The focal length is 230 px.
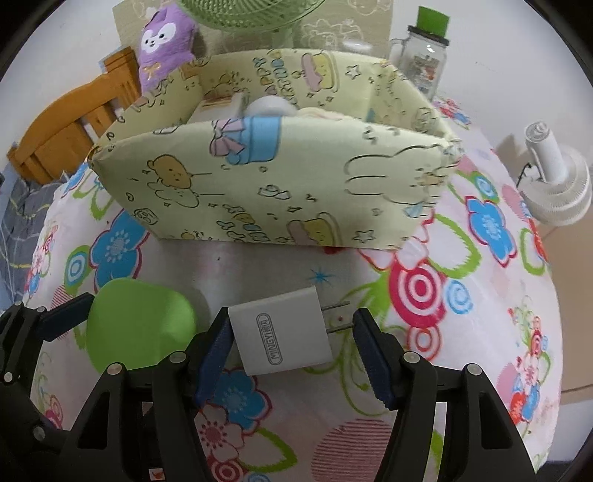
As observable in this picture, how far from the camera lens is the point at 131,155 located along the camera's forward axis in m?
0.08

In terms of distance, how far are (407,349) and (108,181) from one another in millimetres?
211

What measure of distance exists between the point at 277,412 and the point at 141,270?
0.15 metres

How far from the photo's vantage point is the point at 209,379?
0.07m

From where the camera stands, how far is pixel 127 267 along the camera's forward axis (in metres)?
0.16

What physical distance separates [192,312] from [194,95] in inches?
7.72

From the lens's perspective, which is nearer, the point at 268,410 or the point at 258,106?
the point at 268,410

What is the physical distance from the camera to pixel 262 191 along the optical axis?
106 mm

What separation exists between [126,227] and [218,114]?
5.33 inches

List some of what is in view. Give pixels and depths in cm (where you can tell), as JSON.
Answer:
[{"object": "green lid", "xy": [433, 22]}, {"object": "yellow cartoon-print fabric box", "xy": [274, 189], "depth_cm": 10.4}, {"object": "white charger", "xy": [280, 332], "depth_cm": 10.3}, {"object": "small white fan", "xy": [556, 182]}]

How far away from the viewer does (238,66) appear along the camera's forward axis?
6.06 inches

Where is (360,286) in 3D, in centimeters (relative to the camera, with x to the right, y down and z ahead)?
(4.4, 2.2, 14.9)

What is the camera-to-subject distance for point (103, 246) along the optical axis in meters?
0.17

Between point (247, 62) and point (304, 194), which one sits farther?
point (247, 62)

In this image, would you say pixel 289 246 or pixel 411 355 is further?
pixel 289 246

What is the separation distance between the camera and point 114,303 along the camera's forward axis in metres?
0.11

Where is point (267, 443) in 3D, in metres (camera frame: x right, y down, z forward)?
(-0.017, 0.116, 0.103)

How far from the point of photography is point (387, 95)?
13.8cm
